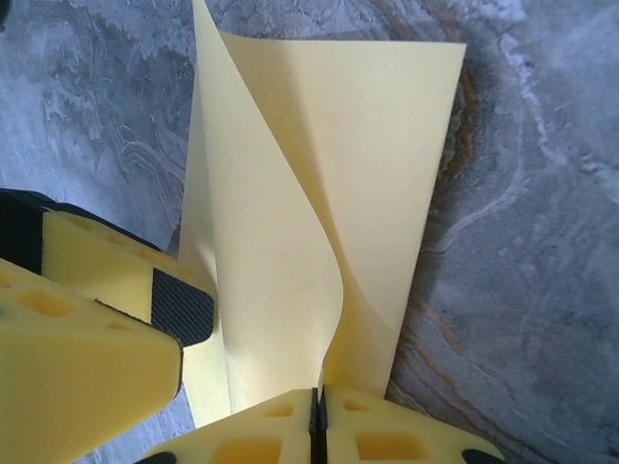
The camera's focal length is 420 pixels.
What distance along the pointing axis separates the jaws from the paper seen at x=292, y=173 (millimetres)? Close to 25 millimetres.
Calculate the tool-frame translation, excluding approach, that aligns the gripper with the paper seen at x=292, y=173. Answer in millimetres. It's 6 millimetres left and 46 millimetres up in the gripper's frame.
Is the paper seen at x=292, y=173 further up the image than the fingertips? Yes.
